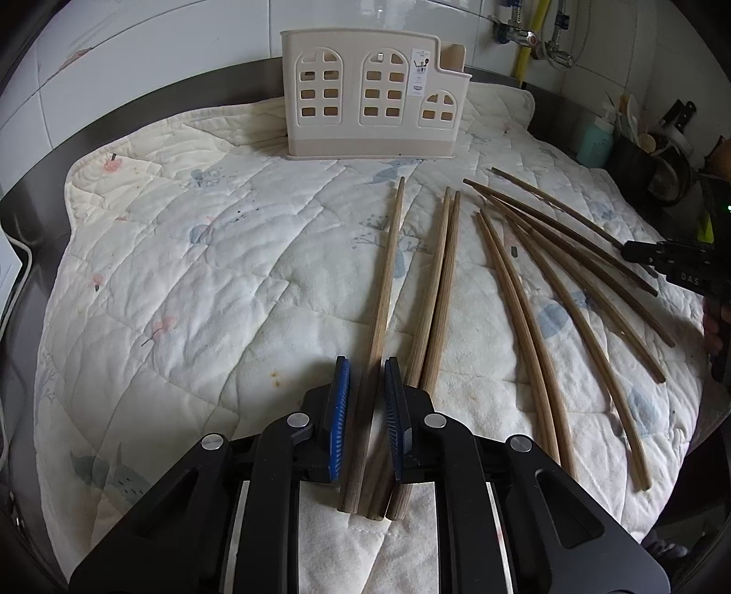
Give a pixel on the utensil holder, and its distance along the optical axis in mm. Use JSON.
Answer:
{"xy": [374, 94], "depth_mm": 221}

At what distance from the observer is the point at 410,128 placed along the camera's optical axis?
0.835ft

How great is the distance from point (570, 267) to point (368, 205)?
0.545 ft

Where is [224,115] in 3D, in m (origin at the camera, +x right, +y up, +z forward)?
(-0.161, 0.202, 0.238)

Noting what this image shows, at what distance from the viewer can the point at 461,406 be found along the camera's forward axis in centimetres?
11.6

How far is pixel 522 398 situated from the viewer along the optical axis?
0.387ft

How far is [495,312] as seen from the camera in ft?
0.493

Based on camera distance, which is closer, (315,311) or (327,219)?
(315,311)

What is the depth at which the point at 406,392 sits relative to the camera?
0.090 meters

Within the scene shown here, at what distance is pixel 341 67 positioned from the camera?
0.639ft

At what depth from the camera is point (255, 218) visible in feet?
0.636

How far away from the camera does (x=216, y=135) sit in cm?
25.6

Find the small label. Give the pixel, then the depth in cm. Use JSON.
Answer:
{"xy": [419, 73], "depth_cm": 20.6}

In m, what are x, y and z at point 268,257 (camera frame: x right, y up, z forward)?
(-0.062, 0.024, 0.168)

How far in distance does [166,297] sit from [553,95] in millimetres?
774

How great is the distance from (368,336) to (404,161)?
213mm

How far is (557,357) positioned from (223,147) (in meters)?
0.377

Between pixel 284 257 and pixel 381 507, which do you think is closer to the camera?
pixel 381 507

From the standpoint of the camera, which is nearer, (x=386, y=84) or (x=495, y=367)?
(x=495, y=367)
